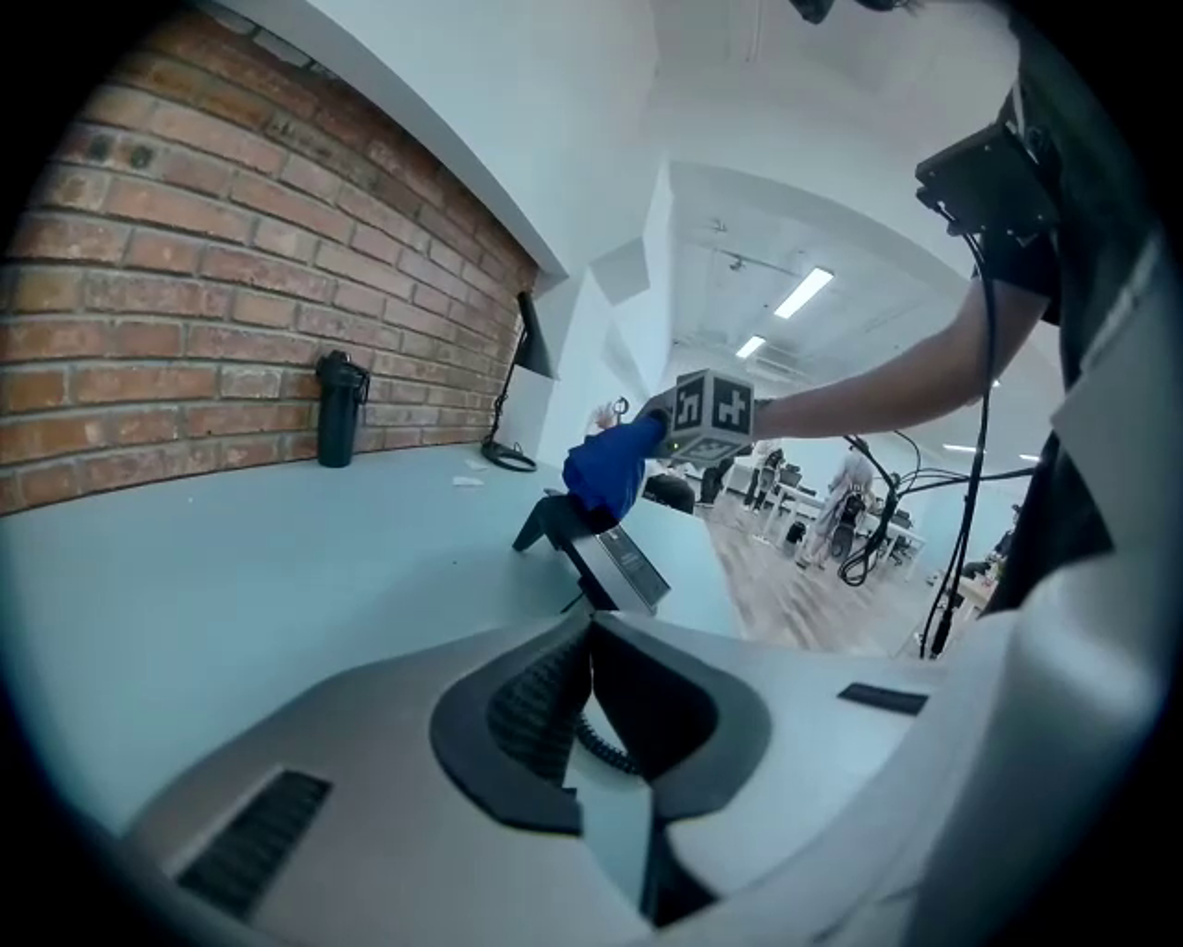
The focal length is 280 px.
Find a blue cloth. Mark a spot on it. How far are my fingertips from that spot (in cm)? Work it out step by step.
Where the fingertips would meet: at (611, 598), depth ≈ 11.0 cm
Blue cloth: at (605, 468), depth ≈ 37.0 cm
Forward = object depth - fingertip depth = 37.0 - 11.0 = 26.0 cm
Right of the fingertips ≈ 1.0 cm
Down from the fingertips ≈ -5.5 cm
Straight-line distance = sqrt(forward^2 + right^2 + down^2) = sqrt(26.0^2 + 1.0^2 + (-5.5)^2) = 26.6 cm
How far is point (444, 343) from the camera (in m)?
0.66
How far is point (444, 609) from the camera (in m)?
0.24
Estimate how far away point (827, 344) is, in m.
3.79
